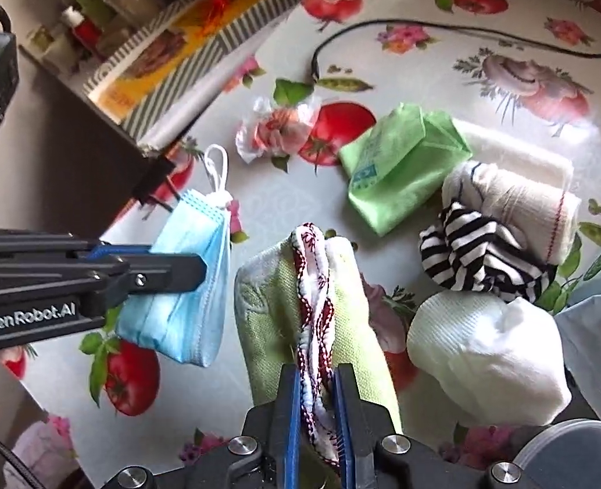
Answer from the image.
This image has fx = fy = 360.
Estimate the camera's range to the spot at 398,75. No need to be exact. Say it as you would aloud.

twenty-eight centimetres

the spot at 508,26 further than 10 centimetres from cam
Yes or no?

yes

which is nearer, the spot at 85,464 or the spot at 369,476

the spot at 369,476

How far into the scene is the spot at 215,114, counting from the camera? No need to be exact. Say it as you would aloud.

thirty-three centimetres

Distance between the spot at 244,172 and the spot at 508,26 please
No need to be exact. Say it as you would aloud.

thirty centimetres

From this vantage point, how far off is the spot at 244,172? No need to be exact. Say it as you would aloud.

twenty-nine centimetres

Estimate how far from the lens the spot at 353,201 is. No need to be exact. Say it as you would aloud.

twenty-three centimetres

